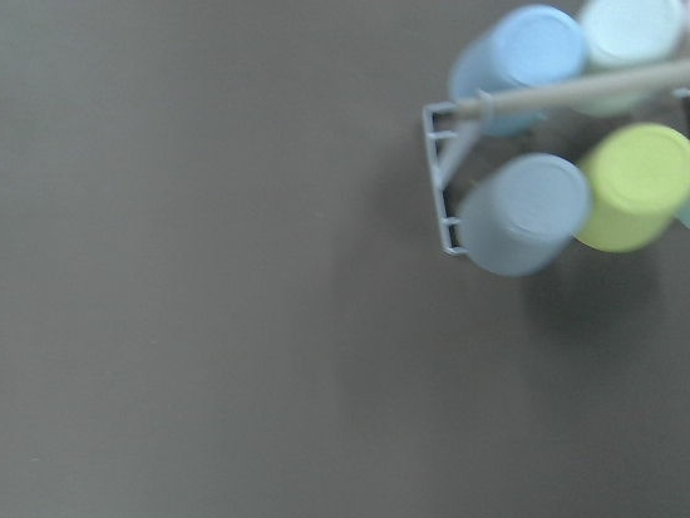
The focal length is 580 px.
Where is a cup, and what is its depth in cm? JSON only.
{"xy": [521, 216], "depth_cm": 35.8}
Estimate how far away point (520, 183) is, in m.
0.359
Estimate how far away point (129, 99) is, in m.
0.554
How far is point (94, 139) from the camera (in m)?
0.554
